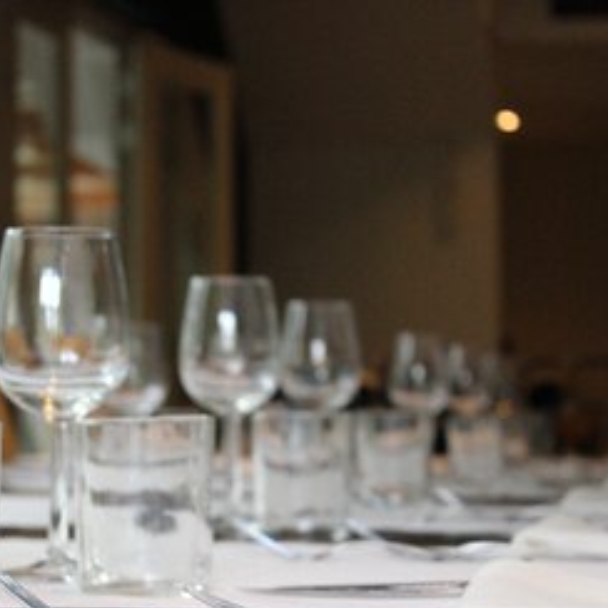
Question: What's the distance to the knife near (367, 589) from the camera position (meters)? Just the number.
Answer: 1.49

